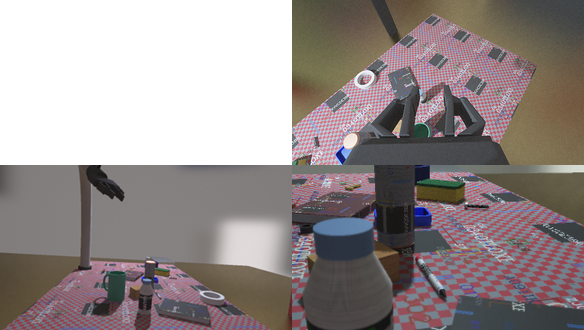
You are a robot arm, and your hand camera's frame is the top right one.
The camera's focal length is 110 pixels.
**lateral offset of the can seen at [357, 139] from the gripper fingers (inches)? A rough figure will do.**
10 inches to the left

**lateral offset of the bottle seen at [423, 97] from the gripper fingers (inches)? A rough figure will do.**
2 inches to the left

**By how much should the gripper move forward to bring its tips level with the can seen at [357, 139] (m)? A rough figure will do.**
~0.09 meters

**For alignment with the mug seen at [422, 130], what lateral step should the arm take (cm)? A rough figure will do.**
6 centimeters to the left

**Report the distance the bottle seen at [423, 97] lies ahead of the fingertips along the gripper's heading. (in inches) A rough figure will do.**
~10 inches

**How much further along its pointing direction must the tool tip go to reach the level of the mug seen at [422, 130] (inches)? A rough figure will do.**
~7 inches

